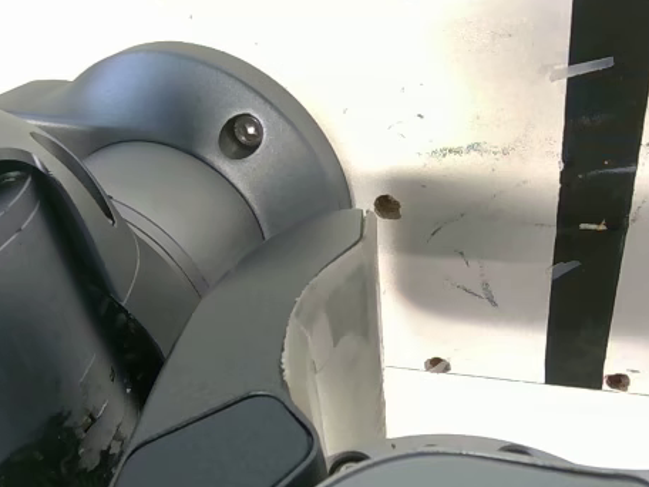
(1) I'd like to know which is nearer the camera: the surface at [626, 433] or the straight black tape strip seen at [607, 155].
Solution: The straight black tape strip seen at [607, 155], I think.
(2) please estimate depth for the surface at [429, 311]
Solution: Approximately 20.0cm.
(3) how far the surface at [626, 433] from the straight black tape strip seen at [607, 155]
Solution: roughly 11.8cm
(4) Tell me the distance from the camera to the surface at [32, 232].
Solution: Looks like 9.8cm.
